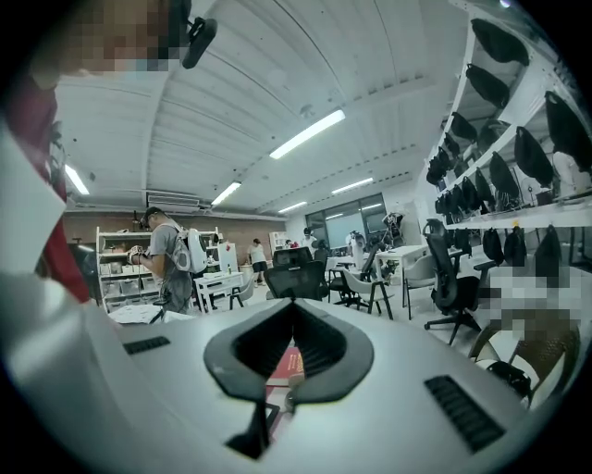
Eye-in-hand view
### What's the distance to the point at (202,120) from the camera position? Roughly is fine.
approximately 1.3 meters

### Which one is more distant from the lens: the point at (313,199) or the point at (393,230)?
the point at (313,199)

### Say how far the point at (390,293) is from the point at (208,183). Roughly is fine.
approximately 4.0 meters

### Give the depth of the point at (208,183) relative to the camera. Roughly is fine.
approximately 2.9 meters

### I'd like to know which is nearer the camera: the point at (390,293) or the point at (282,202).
the point at (390,293)

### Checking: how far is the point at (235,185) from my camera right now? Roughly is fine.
approximately 2.6 meters

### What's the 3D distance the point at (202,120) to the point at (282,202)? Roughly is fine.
approximately 3.3 meters

